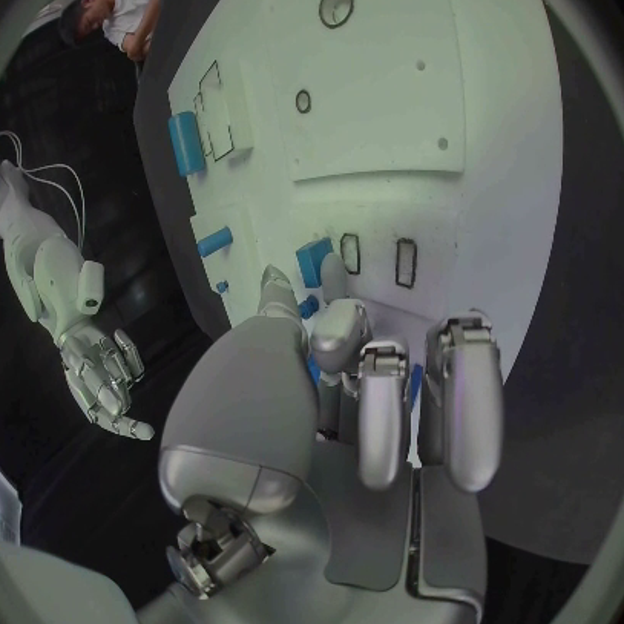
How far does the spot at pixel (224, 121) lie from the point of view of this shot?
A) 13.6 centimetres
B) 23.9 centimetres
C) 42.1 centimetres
A

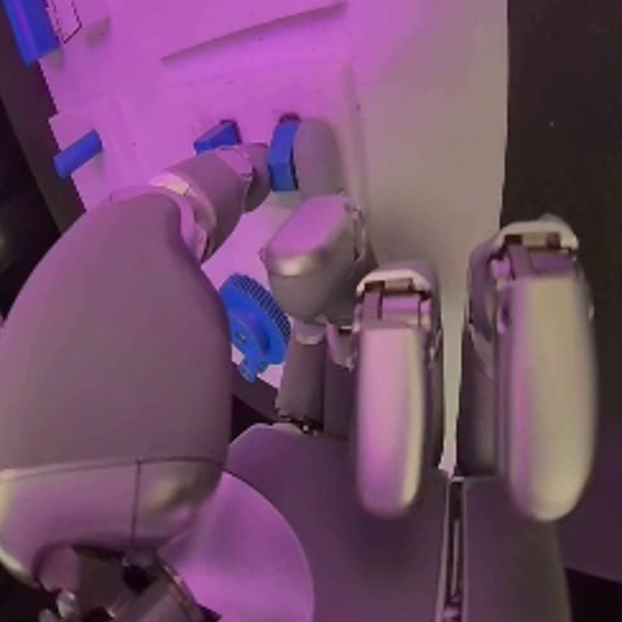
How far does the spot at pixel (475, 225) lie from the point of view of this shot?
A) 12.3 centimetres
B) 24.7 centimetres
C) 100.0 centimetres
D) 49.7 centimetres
A

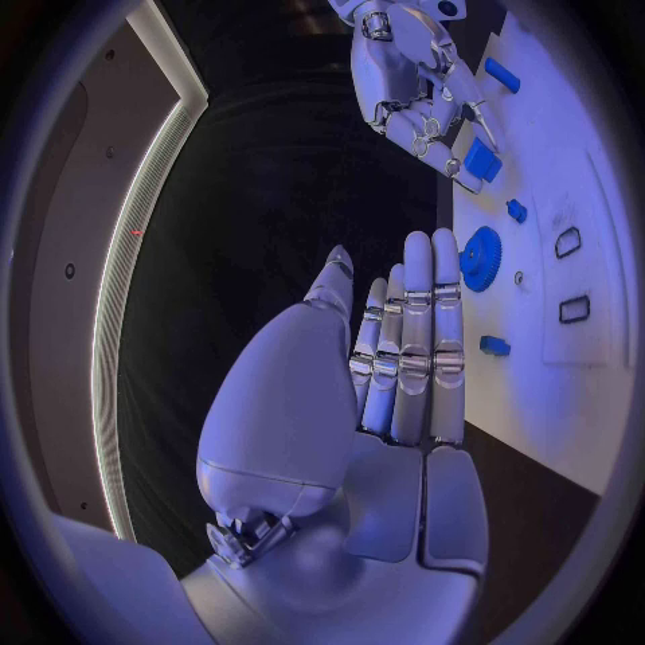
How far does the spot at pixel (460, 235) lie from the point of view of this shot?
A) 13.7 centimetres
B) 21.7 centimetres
B

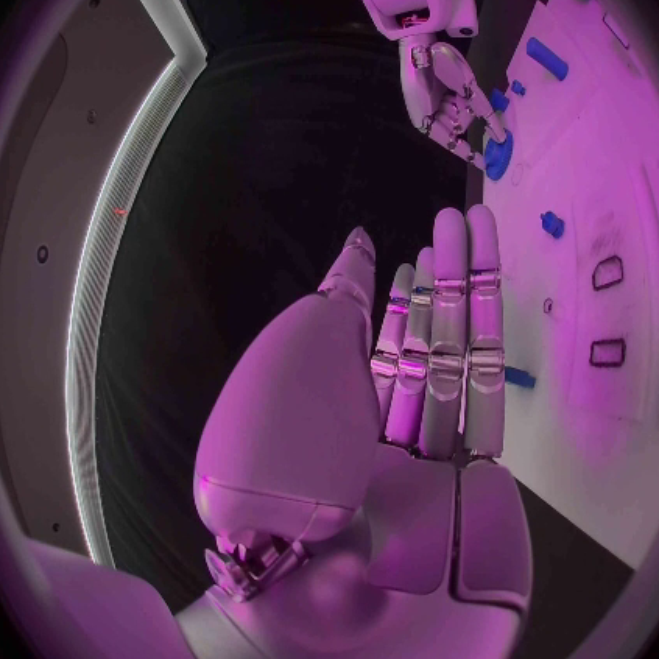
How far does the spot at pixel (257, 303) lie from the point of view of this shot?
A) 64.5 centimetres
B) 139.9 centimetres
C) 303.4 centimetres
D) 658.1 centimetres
A

